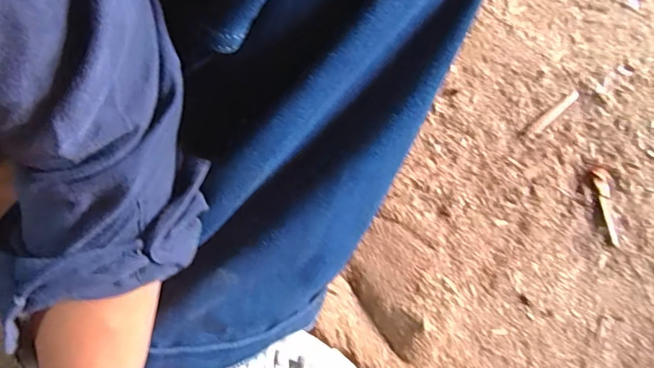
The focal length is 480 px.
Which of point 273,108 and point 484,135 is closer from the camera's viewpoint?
point 273,108

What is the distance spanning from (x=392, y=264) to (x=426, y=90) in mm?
293

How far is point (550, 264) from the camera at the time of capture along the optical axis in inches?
21.48

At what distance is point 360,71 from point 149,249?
0.444 ft

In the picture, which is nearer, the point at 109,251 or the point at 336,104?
the point at 109,251

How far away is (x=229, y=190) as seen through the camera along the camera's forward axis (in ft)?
0.862

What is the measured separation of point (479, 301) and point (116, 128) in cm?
43.9

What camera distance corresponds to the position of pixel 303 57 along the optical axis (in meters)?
0.226

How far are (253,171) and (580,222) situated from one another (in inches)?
17.99

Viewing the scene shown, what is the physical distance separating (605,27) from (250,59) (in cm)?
62.0

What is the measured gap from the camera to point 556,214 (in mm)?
566

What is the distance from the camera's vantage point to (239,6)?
8.29 inches

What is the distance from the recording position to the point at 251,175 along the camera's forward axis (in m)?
0.263

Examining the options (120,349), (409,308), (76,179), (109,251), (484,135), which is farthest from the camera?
(484,135)

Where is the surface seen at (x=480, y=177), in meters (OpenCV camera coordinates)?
(0.182, -0.007, 0.570)

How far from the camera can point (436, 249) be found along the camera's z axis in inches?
20.94

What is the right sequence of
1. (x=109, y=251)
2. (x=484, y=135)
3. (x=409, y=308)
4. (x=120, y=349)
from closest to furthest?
(x=109, y=251) → (x=120, y=349) → (x=409, y=308) → (x=484, y=135)

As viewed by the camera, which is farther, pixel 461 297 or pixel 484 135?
pixel 484 135

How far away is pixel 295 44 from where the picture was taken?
0.224m

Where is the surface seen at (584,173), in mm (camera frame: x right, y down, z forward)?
(313, -12, 581)

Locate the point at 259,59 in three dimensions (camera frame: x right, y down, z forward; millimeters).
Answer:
(-32, -59, 229)

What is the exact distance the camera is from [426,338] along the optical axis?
1.599 ft

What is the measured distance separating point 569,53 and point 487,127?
0.555 feet
